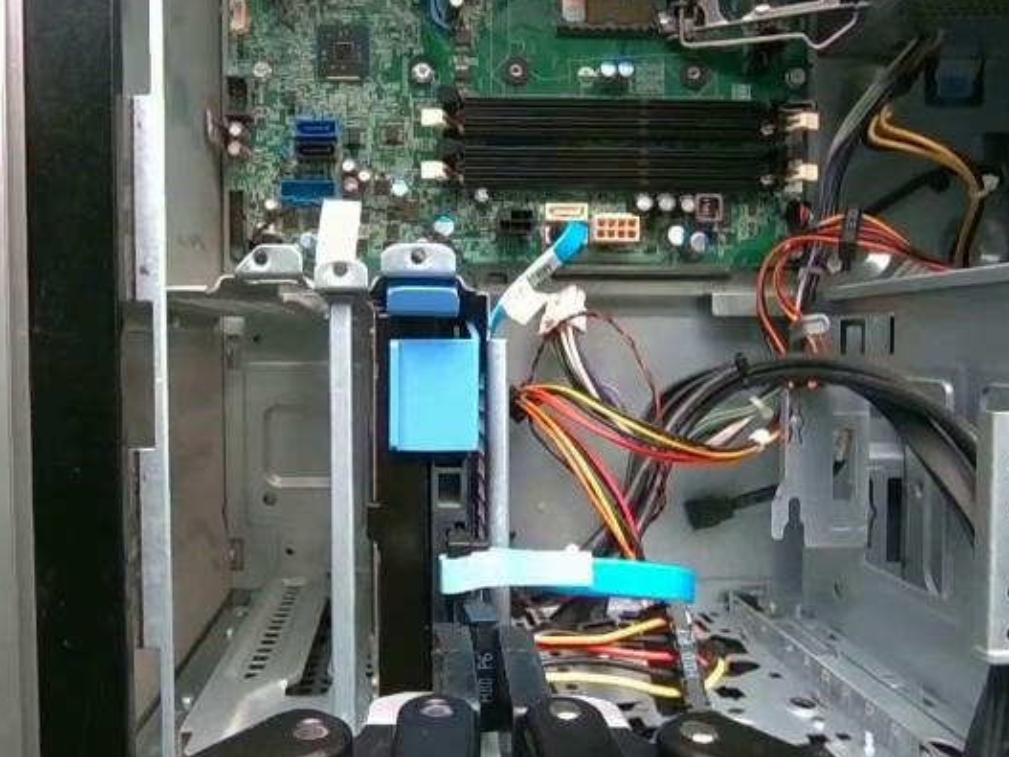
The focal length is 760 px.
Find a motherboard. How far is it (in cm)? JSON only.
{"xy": [470, 68], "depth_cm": 31.4}
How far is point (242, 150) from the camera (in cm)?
30.3
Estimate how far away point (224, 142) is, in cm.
31.2
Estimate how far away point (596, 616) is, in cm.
26.6
